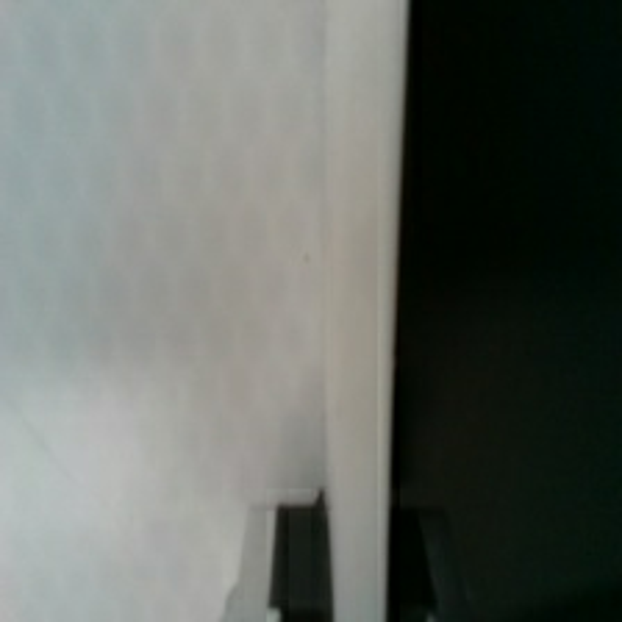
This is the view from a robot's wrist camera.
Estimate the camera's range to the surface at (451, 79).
89 millimeters.
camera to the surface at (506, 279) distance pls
98 millimeters.
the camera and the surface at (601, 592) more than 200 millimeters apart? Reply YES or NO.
NO.
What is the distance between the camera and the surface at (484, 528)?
110 millimeters.
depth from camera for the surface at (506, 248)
96 millimeters.
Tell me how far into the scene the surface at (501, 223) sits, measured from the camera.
95 millimeters.
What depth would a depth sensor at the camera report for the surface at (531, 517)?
98 millimeters.
